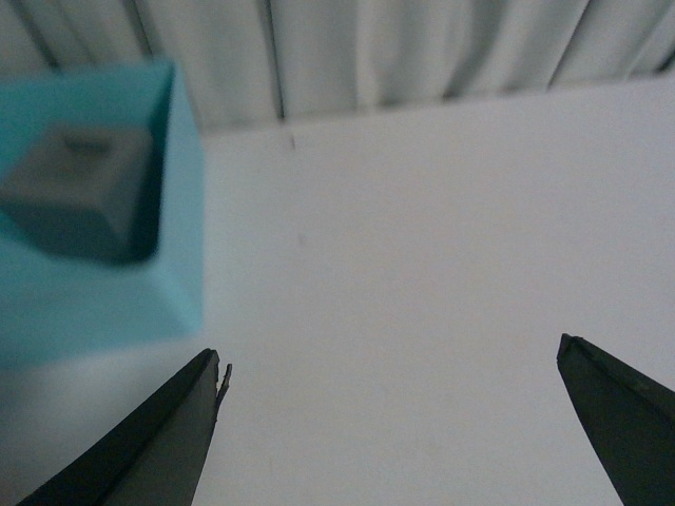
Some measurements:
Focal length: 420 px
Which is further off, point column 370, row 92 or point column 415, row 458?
Comparing point column 415, row 458 and point column 370, row 92, the more distant object is point column 370, row 92.
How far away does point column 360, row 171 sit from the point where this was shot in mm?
The camera sees point column 360, row 171 at a depth of 470 mm.
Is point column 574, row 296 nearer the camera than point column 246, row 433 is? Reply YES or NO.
NO
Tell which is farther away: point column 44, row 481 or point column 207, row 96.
Measured from the camera, the farther of point column 44, row 481 and point column 207, row 96 is point column 207, row 96.
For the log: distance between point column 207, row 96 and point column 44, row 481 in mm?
The real-world distance between point column 207, row 96 and point column 44, row 481 is approximately 361 mm.
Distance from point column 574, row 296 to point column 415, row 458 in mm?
Measured point to point, point column 415, row 458 and point column 574, row 296 are 204 mm apart.
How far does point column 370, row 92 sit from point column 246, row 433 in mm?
A string stretched from point column 246, row 433 to point column 370, row 92 would measure 369 mm.
